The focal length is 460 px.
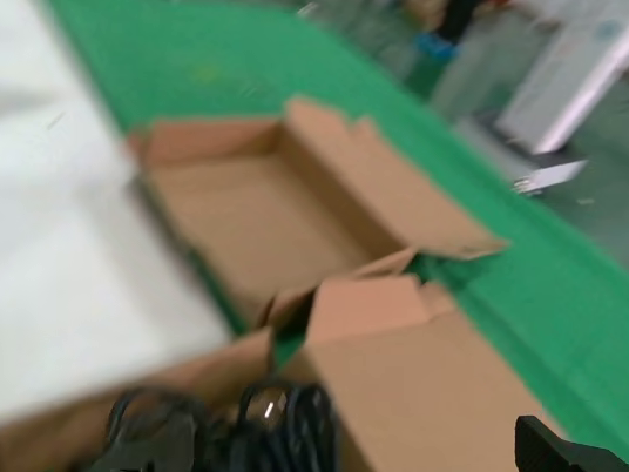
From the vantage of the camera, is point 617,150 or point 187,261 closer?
point 187,261

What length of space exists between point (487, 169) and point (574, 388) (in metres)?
0.424

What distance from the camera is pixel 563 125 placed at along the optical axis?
2.303 m

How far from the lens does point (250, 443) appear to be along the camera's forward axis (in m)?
0.285

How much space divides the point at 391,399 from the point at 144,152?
1.127 ft

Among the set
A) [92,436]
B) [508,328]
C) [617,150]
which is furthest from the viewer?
[617,150]

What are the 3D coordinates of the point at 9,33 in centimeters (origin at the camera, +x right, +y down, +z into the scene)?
(-40.8, -27.2, 61.3)

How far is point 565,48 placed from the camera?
215.9 centimetres

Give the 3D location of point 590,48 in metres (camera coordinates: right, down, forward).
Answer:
(1.274, -0.863, 2.082)

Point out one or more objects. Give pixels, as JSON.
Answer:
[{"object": "cords", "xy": [282, 432]}]

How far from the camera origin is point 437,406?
0.390 m

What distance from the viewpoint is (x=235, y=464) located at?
27.3 cm

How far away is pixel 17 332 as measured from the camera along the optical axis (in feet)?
1.089

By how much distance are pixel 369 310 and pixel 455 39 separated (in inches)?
169.01

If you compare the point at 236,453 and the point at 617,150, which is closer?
the point at 236,453

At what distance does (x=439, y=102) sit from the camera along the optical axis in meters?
3.397

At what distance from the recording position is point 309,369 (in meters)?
0.346

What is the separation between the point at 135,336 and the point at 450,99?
3534 millimetres
